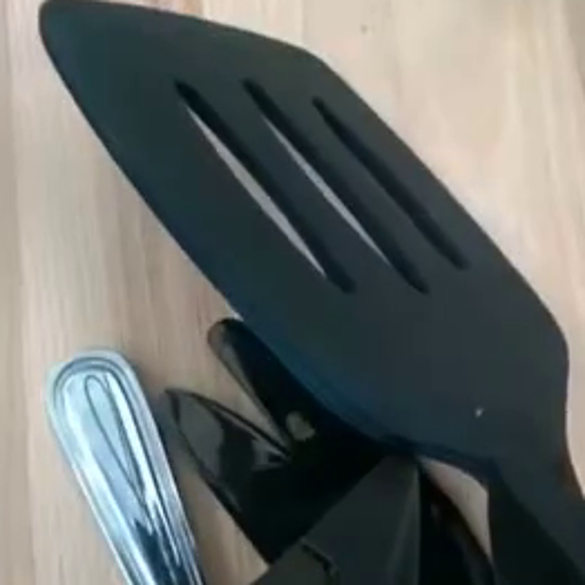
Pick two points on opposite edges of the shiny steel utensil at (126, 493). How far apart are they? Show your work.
Actual size ≈ 1.8 cm
Edges: (92, 507), (170, 476)
Size in the image = √((170 - 92)² + (507 - 476)²) = 84 px
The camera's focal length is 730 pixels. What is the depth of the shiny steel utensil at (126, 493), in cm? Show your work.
Distance = focal length · actual size / size in the image = 730 · 1.8 / 84 = 15.6 cm
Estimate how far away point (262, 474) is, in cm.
14.9
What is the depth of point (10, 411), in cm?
15.8
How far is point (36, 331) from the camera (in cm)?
16.2
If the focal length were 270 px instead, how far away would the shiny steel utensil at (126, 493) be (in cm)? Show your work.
Distance = focal length · actual size / size in the image = 270 · 1.8 / 84 = 5.8 cm
